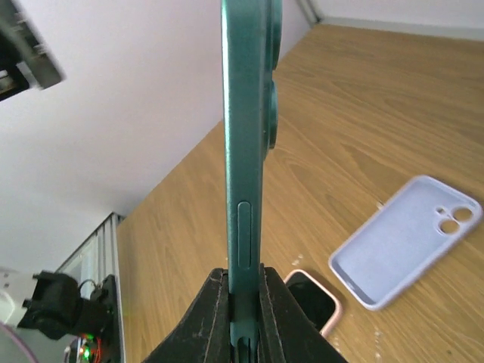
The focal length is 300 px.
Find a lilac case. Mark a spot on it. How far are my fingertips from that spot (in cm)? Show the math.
Where the fingertips would meet: at (244, 284), depth ≈ 9.6 cm
Lilac case: at (411, 232), depth ≈ 31.1 cm
Forward = object depth − fingertip depth = 31.1 − 9.6 = 21.5 cm
Right of the fingertips ≈ 17.7 cm
Down from the fingertips ≈ 2.0 cm
Straight-line distance = √(forward² + right² + down²) = √(21.5² + 17.7² + 2.0²) = 27.9 cm
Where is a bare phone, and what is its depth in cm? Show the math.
Position in the image: (320, 305)
Edge pixels: (292, 271), (335, 324)
Size in the image = √((335 − 292)² + (324 − 271)²) = 68 px
Physical size ≈ 7.5 cm
Distance from the camera = focal length × physical size ÷ size in the image = 300 × 7.5 ÷ 68 = 33.1 cm
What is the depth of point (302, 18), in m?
0.725
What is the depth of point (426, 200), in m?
0.319
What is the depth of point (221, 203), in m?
0.541
